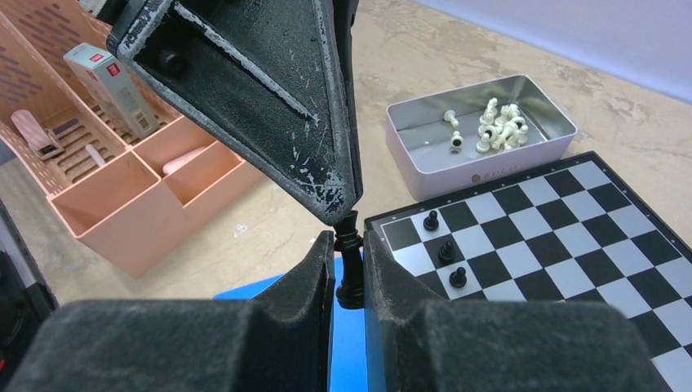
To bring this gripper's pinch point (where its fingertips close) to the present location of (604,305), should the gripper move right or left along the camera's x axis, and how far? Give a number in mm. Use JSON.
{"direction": "right", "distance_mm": 26}

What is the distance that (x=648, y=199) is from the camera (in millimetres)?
383

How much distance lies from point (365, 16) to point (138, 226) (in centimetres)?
52.5

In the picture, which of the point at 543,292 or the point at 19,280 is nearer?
the point at 543,292

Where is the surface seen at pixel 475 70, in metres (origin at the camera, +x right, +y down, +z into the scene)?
(0.184, -0.197, 0.531)

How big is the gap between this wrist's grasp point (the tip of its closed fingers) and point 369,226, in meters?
0.220

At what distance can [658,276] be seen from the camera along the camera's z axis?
31.7 cm

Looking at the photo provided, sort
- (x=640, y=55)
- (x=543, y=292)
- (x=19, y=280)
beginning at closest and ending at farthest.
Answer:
(x=543, y=292), (x=19, y=280), (x=640, y=55)

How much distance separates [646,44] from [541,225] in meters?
0.350

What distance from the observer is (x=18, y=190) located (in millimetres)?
449

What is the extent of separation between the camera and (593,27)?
1.693ft

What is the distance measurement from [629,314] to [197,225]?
0.425 metres

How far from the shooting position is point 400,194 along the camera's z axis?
16.06 inches

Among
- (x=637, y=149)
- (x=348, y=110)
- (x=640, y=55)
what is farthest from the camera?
(x=640, y=55)

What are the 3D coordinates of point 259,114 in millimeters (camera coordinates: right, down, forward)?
(-30, -27, 112)

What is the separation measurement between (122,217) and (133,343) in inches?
13.39

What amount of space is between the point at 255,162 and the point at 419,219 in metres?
0.275

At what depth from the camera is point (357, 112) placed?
0.493 metres

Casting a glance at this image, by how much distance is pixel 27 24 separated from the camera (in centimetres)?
43.5

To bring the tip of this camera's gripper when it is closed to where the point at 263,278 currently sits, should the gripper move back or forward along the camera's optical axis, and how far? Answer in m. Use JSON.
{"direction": "forward", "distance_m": 0.210}

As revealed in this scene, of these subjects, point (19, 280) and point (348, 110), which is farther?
point (19, 280)

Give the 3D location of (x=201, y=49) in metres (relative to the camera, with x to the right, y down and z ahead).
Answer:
(-0.047, -0.047, 0.109)

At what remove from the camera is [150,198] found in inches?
12.88

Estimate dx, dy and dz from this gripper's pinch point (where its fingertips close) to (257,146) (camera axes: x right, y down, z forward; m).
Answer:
(-0.029, -0.033, -0.036)

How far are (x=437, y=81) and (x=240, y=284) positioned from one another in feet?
1.278

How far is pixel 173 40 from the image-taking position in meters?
0.106

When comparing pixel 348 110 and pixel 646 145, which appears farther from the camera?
pixel 646 145
